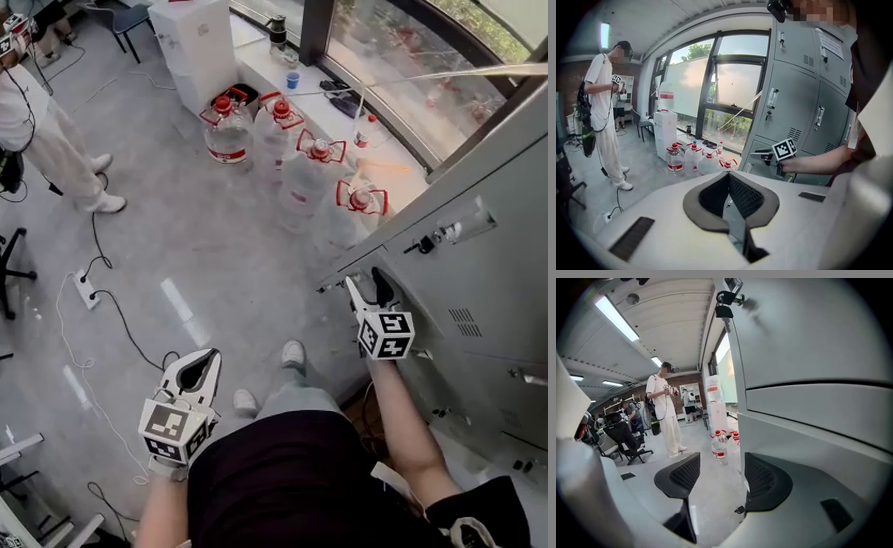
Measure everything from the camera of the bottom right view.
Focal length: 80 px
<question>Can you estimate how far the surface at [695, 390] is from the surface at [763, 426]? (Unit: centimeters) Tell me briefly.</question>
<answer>Around 421.3cm.</answer>
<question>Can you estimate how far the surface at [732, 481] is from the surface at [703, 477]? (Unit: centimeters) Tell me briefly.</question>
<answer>Around 38.1cm.</answer>
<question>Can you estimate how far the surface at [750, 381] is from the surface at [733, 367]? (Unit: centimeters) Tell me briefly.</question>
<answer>Around 5.4cm.</answer>
